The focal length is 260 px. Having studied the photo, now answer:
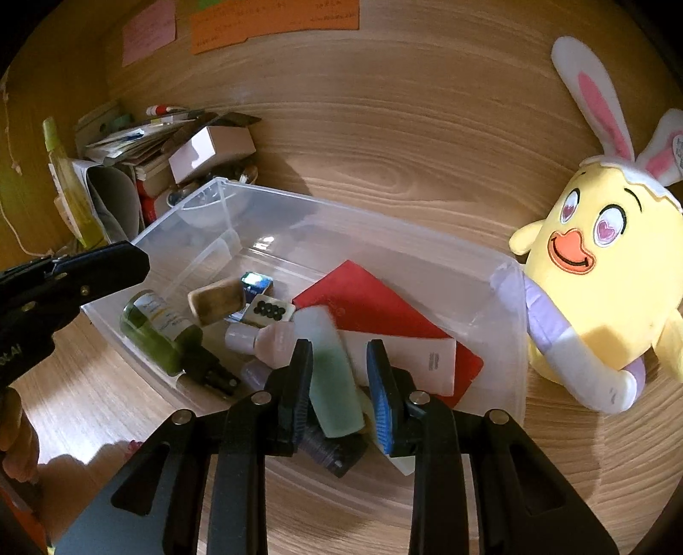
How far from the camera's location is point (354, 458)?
115mm

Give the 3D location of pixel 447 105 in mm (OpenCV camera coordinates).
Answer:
(95, -154, 175)

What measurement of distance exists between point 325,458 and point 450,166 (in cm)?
24.9

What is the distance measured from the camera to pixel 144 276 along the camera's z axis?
0.106m

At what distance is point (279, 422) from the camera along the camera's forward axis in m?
0.070

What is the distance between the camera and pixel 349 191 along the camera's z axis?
0.274 m

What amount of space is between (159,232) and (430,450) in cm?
21.3

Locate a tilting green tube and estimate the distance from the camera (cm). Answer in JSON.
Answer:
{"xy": [335, 384], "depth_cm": 11.4}

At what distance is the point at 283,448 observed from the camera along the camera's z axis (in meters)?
0.064

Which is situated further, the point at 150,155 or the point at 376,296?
the point at 150,155

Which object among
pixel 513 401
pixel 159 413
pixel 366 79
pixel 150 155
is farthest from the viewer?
pixel 150 155

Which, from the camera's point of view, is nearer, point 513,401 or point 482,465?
point 482,465

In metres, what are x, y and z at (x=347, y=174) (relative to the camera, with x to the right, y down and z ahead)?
(0.011, -0.115, 0.261)

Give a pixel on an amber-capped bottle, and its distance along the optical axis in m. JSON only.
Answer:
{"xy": [160, 331], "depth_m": 0.137}

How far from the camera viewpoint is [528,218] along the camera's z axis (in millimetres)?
210

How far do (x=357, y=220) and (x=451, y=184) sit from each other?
0.118 m

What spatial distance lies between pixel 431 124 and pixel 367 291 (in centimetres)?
16.1

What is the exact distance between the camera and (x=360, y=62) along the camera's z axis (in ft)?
0.564

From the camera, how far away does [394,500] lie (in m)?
0.115
